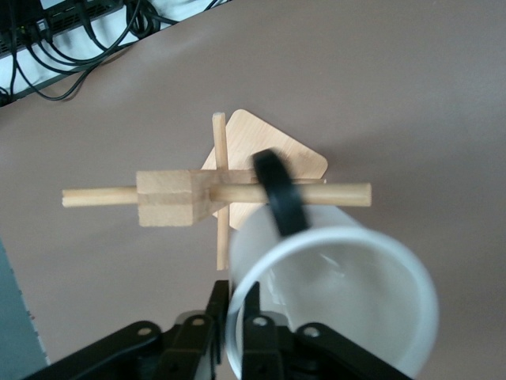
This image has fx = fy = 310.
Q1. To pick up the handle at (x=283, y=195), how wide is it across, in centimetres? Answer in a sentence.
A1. To grasp the handle at (x=283, y=195), the gripper must open about 1.2 centimetres.

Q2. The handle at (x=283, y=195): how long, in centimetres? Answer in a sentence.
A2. Judging from the image, the handle at (x=283, y=195) is about 4.1 centimetres long.

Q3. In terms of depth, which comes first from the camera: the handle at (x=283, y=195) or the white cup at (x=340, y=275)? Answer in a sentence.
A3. Of the handle at (x=283, y=195) and the white cup at (x=340, y=275), nearest the camera position is the handle.

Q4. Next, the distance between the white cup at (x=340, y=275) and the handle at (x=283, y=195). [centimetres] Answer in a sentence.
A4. The real-world distance between the white cup at (x=340, y=275) and the handle at (x=283, y=195) is approximately 10.4 centimetres.

